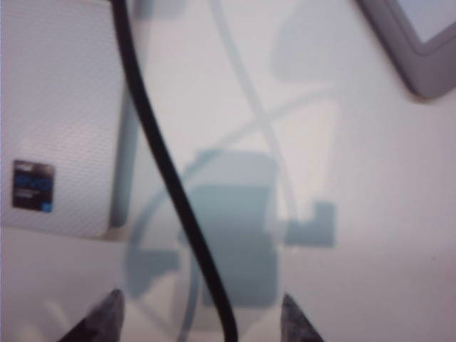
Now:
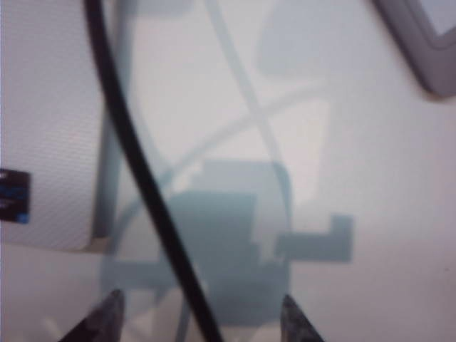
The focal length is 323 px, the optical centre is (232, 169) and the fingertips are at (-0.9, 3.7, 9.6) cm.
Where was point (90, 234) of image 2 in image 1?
[108, 222]
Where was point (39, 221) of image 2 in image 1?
[61, 210]
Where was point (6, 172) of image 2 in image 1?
[31, 165]
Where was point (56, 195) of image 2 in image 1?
[78, 186]
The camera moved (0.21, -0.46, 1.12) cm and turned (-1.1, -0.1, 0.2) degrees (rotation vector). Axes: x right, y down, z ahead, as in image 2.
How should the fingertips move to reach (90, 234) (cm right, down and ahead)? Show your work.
In image 1: (108, 222)
Lens distortion: small
With the camera's turn undone = (108, 222) rotated by (1.1, 0.1, -0.2) degrees = (109, 216)
Parallax in x = 109 - 90 = 19 px
Pixels from centre = 109 - 232 = -123 px
Depth = (focal length * move right - pixels from centre * move ahead) / parallax = (323 * 0.21 - (-123) * 1.12) / 19 = (67.83 - (-137.76)) / 19 = 205.59 / 19 = 10.8 cm
Right of the camera = (x - centre x) * depth / focal length = (90 - 232) * 10.8 / 323 = -4.7 cm
Down from the camera = (y - centre y) * depth / focal length = (234 - 169) * 10.8 / 323 = 2.2 cm
From the fingertips = (right, down, depth) - fingertips = (-4.7, 2.2, 10.8) - (-0.9, 3.7, 9.6) = (-3.8, -1.5, 1.2) cm
Would closing now pinch that exact spot? no
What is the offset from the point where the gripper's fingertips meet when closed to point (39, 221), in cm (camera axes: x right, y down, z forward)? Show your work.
In image 1: (61, 210)
Lens distortion: small
With the camera's turn undone = (61, 210) rotated by (1.1, 0.1, -0.2) degrees = (62, 204)
Parallax in x = 62 - 39 = 23 px
Pixels from centre = 62 - 232 = -170 px
Depth = (focal length * move right - pixels from centre * move ahead) / parallax = (323 * 0.21 - (-170) * 1.12) / 23 = (67.83 - (-190.4)) / 23 = 258.23 / 23 = 11.2 cm
Right of the camera = (x - centre x) * depth / focal length = (39 - 232) * 11.2 / 323 = -6.7 cm
Down from the camera = (y - centre y) * depth / focal length = (221 - 169) * 11.2 / 323 = 1.8 cm
From the fingertips = (right, down, depth) - fingertips = (-6.7, 1.8, 11.2) - (-0.9, 3.7, 9.6) = (-5.8, -1.9, 1.6) cm
Would closing now pinch that exact spot? no
